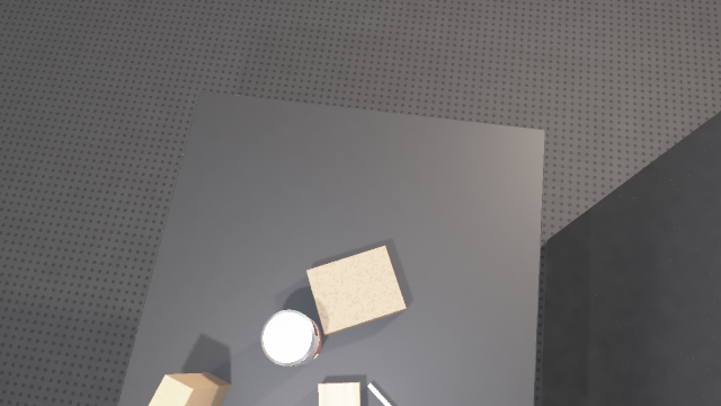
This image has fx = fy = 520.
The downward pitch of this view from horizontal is 73 degrees.
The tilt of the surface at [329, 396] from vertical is 90 degrees.
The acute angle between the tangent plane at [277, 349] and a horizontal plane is 0 degrees.
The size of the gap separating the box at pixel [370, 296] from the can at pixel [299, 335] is 0.6 centimetres.
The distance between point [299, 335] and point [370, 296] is 13.3 centimetres.
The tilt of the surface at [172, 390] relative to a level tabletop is 0 degrees.
